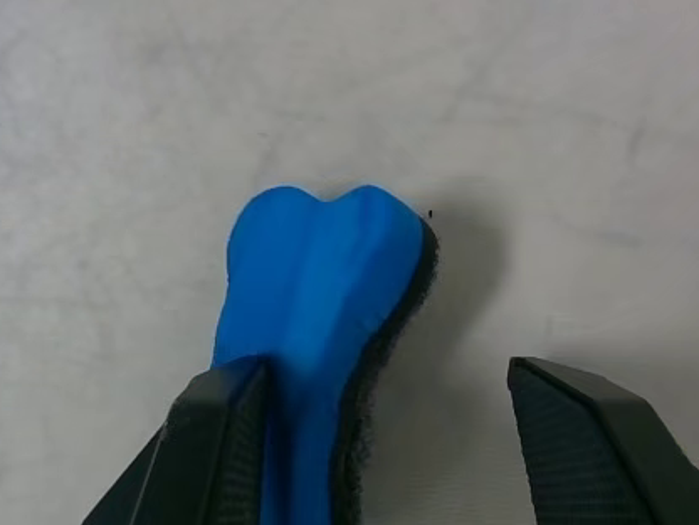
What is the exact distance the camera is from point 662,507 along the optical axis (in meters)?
0.064

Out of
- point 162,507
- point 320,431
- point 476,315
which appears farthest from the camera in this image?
point 476,315

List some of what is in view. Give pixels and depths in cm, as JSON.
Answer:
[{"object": "eraser", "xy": [316, 396], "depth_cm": 9.7}]

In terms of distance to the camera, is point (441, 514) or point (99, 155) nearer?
point (441, 514)

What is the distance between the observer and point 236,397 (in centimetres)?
8.1

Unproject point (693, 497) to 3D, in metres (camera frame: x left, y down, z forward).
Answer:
(-0.034, 0.023, 0.066)

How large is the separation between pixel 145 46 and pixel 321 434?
0.093 meters

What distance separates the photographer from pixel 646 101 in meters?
0.129

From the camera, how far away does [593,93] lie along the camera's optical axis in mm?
130

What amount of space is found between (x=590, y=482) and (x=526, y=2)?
9.7 centimetres

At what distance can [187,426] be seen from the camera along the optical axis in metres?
0.073

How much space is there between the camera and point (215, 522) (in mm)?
63

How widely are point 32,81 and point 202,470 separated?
0.110 meters

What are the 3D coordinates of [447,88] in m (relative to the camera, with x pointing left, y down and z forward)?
(-0.019, -0.034, 0.133)

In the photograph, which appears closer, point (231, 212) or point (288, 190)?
point (288, 190)

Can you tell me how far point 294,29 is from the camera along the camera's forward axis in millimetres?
139

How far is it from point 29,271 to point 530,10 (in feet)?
0.373

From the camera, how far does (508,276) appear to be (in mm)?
123
